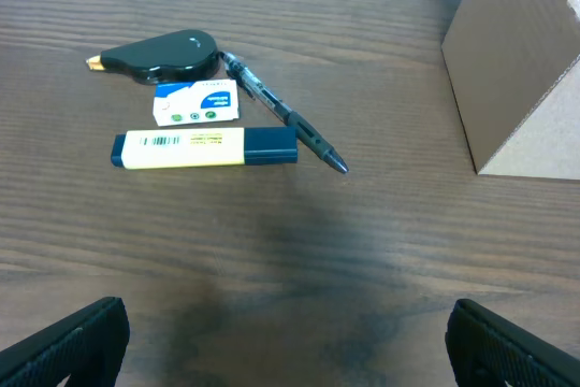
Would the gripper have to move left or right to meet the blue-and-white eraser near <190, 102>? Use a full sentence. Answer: To bring the tool in line with the blue-and-white eraser near <190, 102>, nudge it left.
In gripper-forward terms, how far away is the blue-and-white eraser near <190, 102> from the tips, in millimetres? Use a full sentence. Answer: Along where the gripper points, the separation between its tips and the blue-and-white eraser near <190, 102> is 165 mm.
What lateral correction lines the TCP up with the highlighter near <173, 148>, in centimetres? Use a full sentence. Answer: Compared with the fingertips, the highlighter near <173, 148> sits off to the side by 6.8 cm left.
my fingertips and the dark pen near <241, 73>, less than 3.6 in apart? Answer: no
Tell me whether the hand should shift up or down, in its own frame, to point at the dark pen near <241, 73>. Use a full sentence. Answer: In gripper coordinates, the vertical direction toward the dark pen near <241, 73> is up.
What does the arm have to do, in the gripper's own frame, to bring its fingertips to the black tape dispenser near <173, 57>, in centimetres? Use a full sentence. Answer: The TCP reaches the black tape dispenser near <173, 57> after a tool-frame translation of 8.1 cm left, 5.0 cm up and 20.1 cm forward.
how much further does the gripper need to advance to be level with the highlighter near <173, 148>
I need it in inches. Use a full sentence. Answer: The along-axis distance from the fingertips to the highlighter near <173, 148> works out to 5.3 in.
